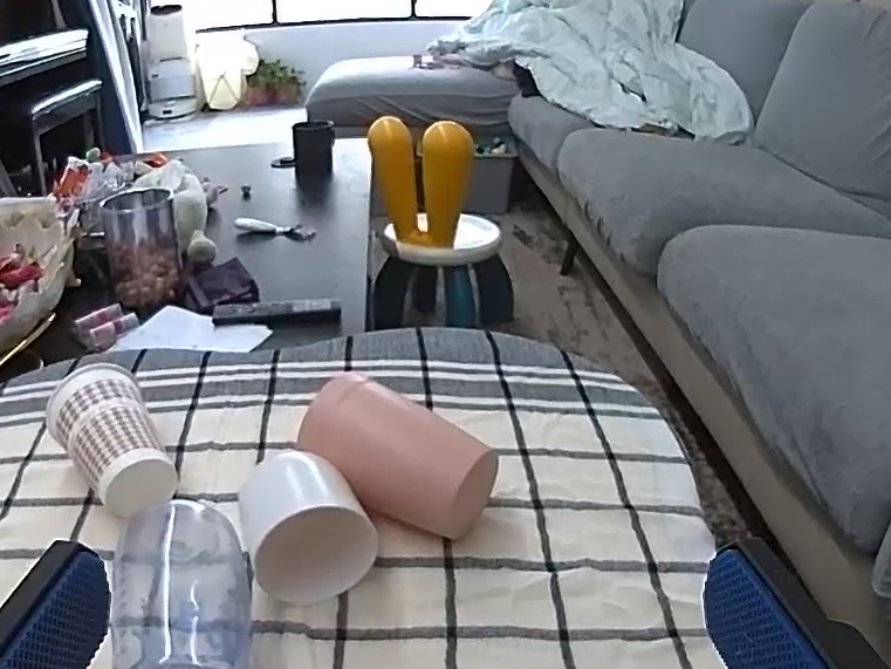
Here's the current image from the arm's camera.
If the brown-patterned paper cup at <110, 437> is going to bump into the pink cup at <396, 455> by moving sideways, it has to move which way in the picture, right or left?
right
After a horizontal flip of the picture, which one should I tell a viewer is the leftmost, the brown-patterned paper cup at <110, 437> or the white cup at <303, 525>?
the white cup
